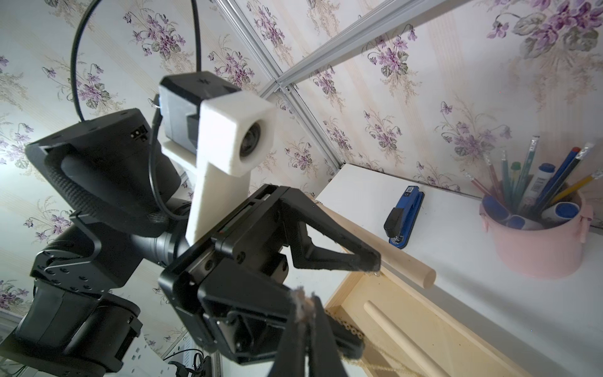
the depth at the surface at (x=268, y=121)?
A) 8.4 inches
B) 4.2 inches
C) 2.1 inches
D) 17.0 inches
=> B)
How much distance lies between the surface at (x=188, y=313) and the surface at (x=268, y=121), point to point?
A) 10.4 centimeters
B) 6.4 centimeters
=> A)
